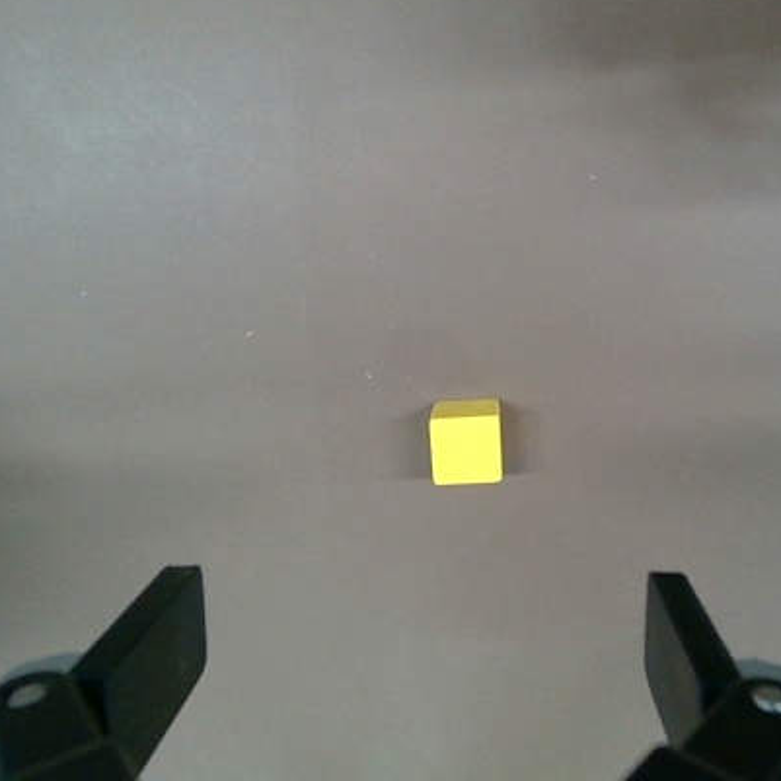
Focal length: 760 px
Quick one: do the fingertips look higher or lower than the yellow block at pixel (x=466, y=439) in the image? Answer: Lower
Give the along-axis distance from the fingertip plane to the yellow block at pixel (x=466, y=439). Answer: 0.36 meters
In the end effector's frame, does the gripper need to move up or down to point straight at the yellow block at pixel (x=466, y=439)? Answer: Down
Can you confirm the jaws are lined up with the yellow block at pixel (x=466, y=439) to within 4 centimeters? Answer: No
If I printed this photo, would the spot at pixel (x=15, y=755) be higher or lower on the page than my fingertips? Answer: Lower
